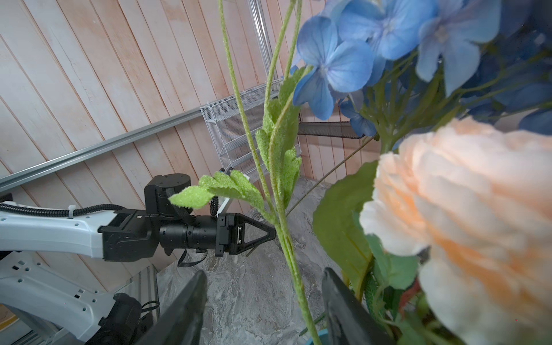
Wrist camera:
Of the point at (108, 129) and the point at (415, 73), nearest the camera position is the point at (415, 73).
The camera is separated from the point at (272, 150) by 0.131 m.
Looking at the point at (119, 316) and the point at (404, 44), the one further back is the point at (119, 316).
Of the point at (69, 80) and the point at (329, 273), the camera is farther from the point at (69, 80).
The segment joining the point at (119, 316) and the point at (329, 273) has a length of 0.502 m.
The straight-line distance between the point at (69, 80) and the point at (415, 73) is 0.784 m.
